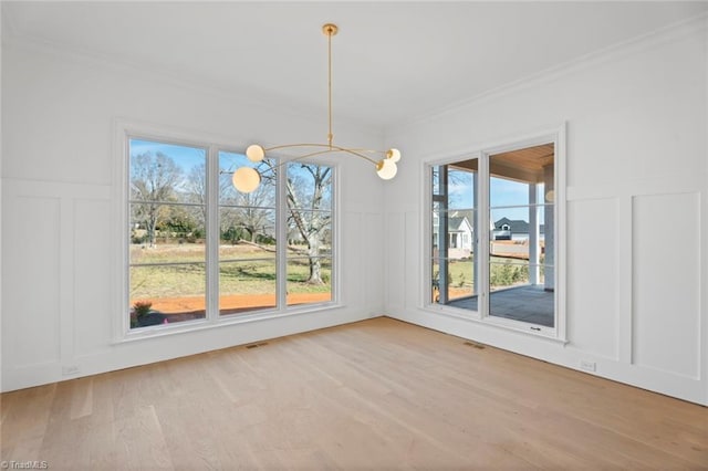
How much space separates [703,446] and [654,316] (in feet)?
3.57

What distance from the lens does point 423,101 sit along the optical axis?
4539 millimetres

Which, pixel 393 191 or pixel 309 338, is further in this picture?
pixel 393 191

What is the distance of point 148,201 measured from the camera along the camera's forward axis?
147 inches

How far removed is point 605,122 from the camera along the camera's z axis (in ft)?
10.8

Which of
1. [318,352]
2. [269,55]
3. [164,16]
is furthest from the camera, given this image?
[318,352]

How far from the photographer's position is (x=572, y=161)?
139 inches

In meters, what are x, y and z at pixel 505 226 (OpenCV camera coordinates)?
(1.90, -0.12, 4.28)

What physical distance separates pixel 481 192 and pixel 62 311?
476 cm

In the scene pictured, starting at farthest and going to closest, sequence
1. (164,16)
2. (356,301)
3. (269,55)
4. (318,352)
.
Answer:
1. (356,301)
2. (318,352)
3. (269,55)
4. (164,16)

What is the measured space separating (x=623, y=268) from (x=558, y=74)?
82.1 inches

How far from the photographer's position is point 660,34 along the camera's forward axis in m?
2.96

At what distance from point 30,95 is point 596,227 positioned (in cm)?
545

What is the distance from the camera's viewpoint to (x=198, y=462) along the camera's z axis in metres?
2.09

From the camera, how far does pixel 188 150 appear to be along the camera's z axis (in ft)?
13.2

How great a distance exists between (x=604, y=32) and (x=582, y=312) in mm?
2598

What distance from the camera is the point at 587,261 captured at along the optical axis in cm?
342

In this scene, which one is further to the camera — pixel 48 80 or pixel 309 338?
pixel 309 338

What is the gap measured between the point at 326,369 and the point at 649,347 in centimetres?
298

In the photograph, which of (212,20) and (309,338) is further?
(309,338)

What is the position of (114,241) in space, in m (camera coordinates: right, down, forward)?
(-2.43, 0.06, 3.46)

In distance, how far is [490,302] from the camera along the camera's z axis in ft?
14.4

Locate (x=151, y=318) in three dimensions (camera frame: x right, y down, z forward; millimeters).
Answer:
(-2251, 926, 3775)
